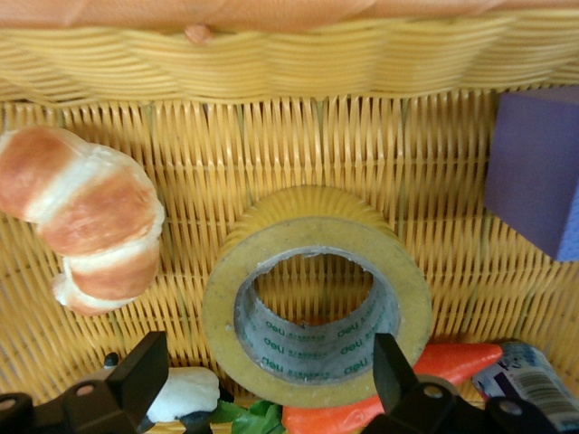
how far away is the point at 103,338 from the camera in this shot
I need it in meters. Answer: 0.237
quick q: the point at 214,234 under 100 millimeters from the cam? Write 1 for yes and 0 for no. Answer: 0
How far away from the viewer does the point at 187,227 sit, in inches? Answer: 8.0
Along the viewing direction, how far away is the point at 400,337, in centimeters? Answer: 17.3
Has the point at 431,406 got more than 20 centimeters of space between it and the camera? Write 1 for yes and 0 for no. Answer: 0
